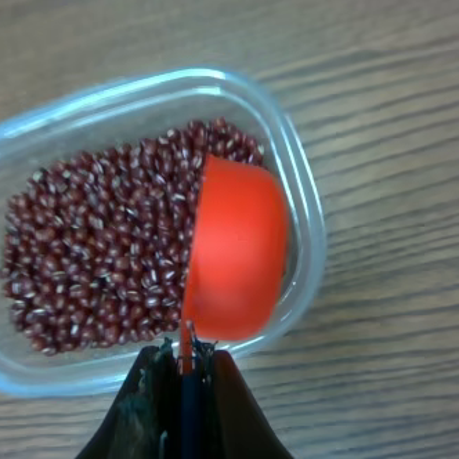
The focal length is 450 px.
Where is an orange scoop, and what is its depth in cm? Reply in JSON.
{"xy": [241, 226], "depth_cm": 12.6}
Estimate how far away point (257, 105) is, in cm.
17.7
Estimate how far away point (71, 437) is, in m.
0.248
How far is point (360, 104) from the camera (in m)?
0.239
